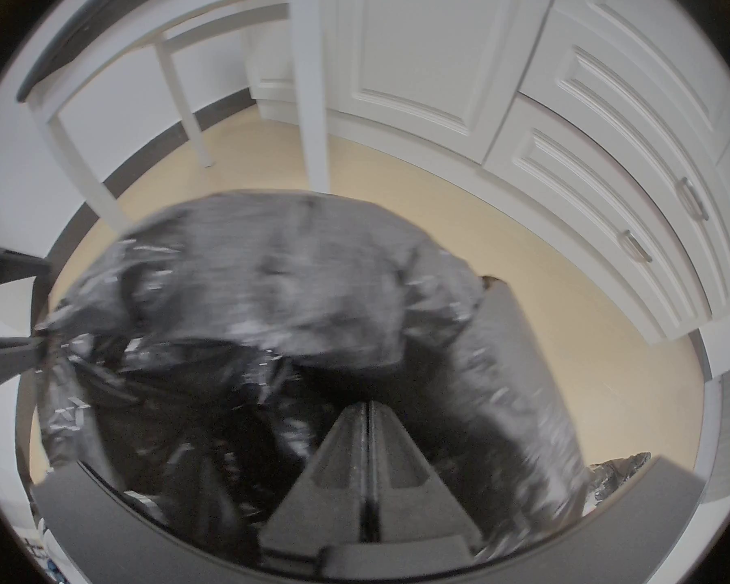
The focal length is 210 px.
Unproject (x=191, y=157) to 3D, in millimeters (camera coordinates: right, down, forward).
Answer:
(-582, -453, 504)

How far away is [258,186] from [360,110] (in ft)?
1.049

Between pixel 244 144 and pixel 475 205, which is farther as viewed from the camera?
pixel 244 144

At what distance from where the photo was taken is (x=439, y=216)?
423 mm

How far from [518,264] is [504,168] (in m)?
0.209

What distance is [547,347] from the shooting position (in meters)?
0.308

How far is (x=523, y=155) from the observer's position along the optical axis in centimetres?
31.8

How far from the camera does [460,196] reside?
0.464m

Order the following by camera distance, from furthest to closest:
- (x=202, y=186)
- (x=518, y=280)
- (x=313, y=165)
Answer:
1. (x=202, y=186)
2. (x=518, y=280)
3. (x=313, y=165)

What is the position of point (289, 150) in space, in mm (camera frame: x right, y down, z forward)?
(-212, -397, 506)

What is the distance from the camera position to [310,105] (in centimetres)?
16.2

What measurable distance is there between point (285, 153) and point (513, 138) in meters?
0.552

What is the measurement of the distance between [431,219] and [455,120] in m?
0.226

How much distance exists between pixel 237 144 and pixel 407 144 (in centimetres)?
53.1

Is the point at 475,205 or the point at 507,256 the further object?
the point at 475,205

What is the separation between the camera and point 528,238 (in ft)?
1.401

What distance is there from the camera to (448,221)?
41.9 centimetres

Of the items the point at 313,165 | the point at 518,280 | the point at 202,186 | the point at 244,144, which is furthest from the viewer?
the point at 244,144

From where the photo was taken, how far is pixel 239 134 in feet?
1.847

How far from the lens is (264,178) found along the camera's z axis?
447 mm

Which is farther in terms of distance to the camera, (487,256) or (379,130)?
(379,130)

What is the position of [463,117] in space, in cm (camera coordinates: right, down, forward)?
(20.3, -35.9, 33.5)

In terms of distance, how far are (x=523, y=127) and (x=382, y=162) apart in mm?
340
